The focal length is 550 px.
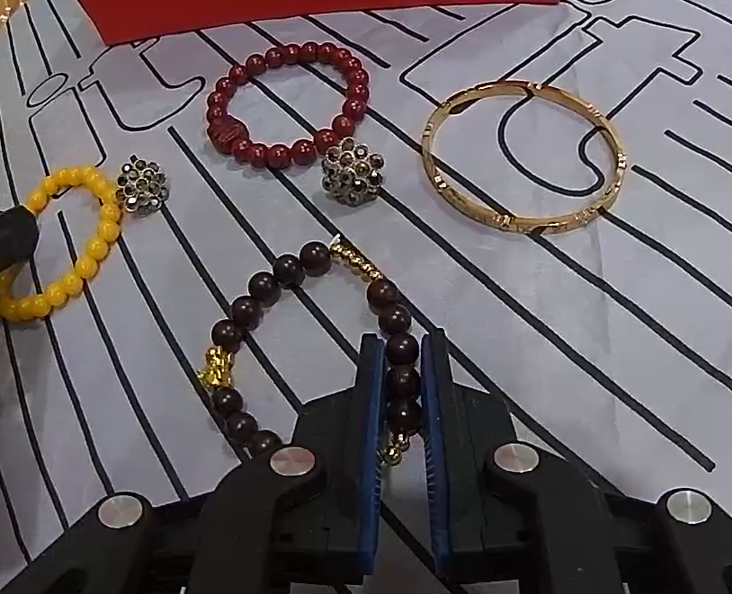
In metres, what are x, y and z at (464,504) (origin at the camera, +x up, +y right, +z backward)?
(-0.029, 0.013, -0.072)

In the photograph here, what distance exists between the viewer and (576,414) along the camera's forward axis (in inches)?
4.53

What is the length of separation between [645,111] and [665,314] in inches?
2.76

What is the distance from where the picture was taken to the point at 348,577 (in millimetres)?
67

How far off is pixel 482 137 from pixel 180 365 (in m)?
0.11

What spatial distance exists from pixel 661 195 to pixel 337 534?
12.2 centimetres

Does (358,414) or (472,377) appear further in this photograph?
(472,377)

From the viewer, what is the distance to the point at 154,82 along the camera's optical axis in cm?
21.8

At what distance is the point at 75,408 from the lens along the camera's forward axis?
0.15m

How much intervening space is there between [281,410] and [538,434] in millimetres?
60

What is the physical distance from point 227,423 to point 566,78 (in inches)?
5.78

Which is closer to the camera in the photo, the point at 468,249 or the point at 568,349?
the point at 568,349

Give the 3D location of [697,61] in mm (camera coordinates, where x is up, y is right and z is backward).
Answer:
(78, 114, -155)

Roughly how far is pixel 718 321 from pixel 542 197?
0.193 ft

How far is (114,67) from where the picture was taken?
0.23 m

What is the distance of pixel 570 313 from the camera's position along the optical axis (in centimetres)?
12.7

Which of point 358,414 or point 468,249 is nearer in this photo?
point 358,414

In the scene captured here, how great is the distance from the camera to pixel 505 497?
0.07 m

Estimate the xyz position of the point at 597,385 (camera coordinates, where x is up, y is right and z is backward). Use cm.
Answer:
(-2.1, 5.1, -11.7)

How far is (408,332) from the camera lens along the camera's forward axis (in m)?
0.14

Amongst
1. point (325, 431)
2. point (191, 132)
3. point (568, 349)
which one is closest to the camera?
point (325, 431)

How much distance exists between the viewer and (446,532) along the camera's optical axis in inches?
2.68

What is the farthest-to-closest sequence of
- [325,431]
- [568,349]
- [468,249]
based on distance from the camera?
[468,249] > [568,349] > [325,431]
